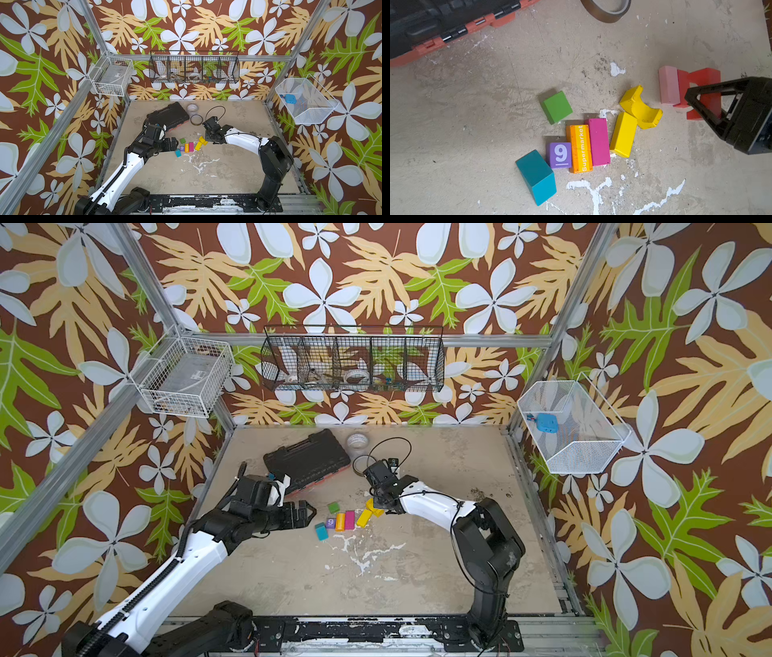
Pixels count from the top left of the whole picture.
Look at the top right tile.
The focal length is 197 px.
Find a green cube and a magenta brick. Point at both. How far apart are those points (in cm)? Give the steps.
Green cube: at (556, 106), depth ≈ 24.8 cm
Magenta brick: at (599, 141), depth ≈ 26.9 cm
Difference across the image ≈ 7.1 cm
Depth difference = 26.9 - 24.8 = 2.1 cm
Total distance = √(difference across the image² + depth difference²) = √(7.1² + 2.1²) = 7.4 cm
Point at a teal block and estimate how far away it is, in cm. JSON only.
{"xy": [537, 176], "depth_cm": 22.1}
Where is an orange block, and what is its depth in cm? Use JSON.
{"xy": [579, 148], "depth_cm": 25.5}
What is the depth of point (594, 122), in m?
0.268
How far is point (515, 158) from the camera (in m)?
0.236
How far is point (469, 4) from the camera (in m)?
0.182
